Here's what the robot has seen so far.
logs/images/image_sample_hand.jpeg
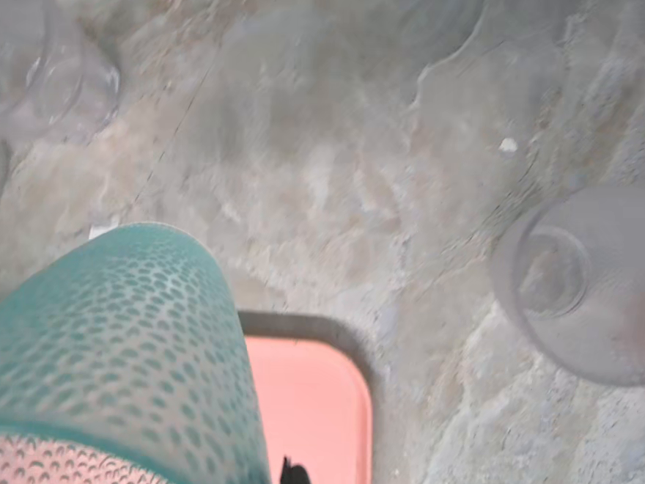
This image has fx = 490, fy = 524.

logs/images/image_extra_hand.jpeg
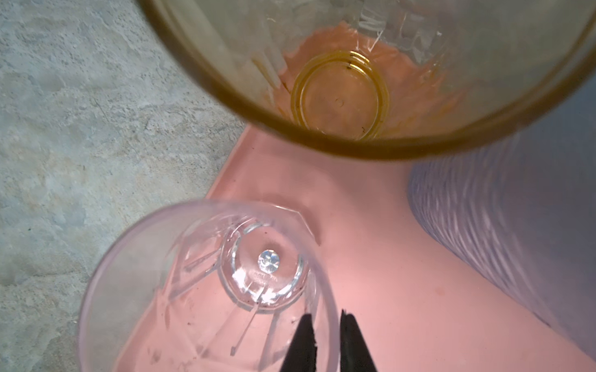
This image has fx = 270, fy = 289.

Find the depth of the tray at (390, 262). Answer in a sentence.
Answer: It's 176 mm away.
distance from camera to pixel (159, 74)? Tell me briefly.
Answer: Roughly 182 mm from the viewpoint.
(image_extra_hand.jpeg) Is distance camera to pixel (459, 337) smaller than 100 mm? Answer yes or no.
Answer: no
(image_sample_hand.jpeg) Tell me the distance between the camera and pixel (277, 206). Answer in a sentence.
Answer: I'd say 294 mm.
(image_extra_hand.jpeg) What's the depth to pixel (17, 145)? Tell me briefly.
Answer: Approximately 190 mm.
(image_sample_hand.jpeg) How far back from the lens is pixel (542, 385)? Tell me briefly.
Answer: Maybe 290 mm.
